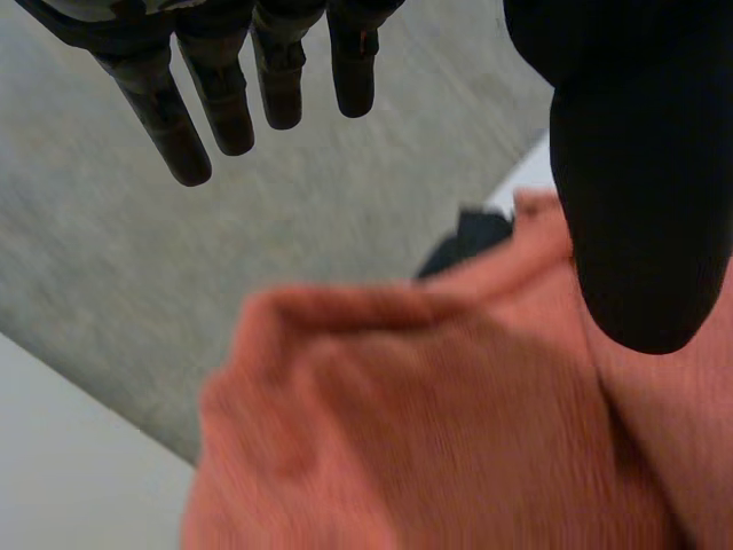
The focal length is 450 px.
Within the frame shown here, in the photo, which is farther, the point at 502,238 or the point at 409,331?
the point at 502,238

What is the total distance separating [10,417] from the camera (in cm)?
41.9

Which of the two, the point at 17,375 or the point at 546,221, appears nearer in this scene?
the point at 546,221

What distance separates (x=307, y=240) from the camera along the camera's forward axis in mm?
544

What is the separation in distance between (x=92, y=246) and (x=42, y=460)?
21.4 centimetres

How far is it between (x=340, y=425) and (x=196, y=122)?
42.1cm

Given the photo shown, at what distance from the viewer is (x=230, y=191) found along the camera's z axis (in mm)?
514

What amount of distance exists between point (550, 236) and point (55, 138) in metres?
0.489

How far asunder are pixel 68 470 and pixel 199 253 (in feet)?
0.809

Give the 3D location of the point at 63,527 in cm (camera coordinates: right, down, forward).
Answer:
(-26.4, 21.6, 38.8)

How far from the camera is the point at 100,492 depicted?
0.429m

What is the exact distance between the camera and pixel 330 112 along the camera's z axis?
0.534m

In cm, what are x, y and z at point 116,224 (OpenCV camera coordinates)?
(-27.3, -6.0, 48.6)

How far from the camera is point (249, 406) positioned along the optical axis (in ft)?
0.673

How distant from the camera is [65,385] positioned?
1.562 feet

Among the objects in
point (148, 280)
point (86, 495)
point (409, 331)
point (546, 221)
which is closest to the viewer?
point (409, 331)

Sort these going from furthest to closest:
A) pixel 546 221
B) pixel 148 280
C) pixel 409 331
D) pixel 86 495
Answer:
pixel 148 280, pixel 86 495, pixel 546 221, pixel 409 331

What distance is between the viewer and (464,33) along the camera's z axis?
1.869 ft

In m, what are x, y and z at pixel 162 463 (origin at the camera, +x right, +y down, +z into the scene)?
(-0.230, 0.207, 0.500)

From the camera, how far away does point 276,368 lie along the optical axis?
0.713ft

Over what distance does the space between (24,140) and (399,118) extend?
407 mm

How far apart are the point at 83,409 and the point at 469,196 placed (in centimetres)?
51.6

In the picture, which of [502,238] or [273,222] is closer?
[502,238]
